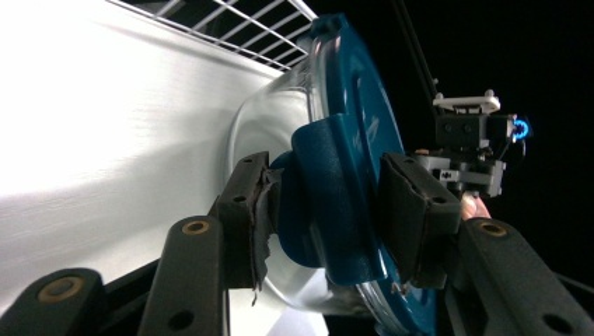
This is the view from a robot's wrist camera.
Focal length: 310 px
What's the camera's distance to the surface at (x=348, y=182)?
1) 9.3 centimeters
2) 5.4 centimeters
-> 1)
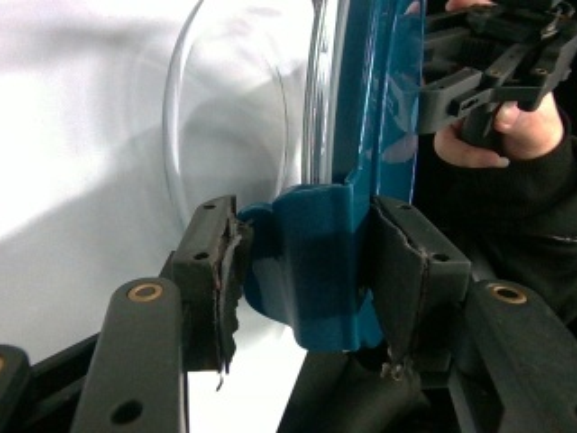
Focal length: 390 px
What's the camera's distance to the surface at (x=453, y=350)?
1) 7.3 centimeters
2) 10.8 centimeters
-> 1)
